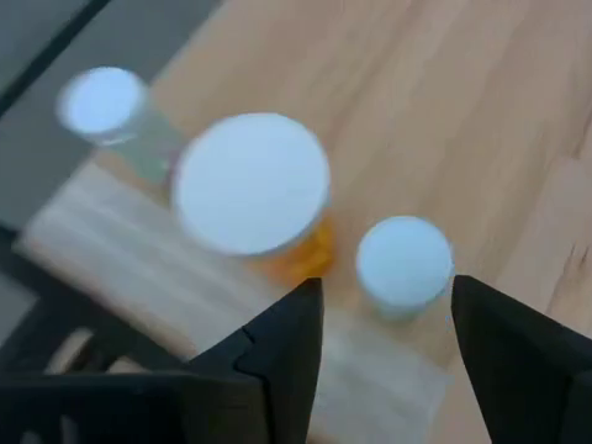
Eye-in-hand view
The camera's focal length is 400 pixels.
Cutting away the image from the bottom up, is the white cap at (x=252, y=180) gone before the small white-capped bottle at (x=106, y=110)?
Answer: yes
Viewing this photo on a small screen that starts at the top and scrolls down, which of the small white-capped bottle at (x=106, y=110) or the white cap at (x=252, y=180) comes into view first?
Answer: the small white-capped bottle
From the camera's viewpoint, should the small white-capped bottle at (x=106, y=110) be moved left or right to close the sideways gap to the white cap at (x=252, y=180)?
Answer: right
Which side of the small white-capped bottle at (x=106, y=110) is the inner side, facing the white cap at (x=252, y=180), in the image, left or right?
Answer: right
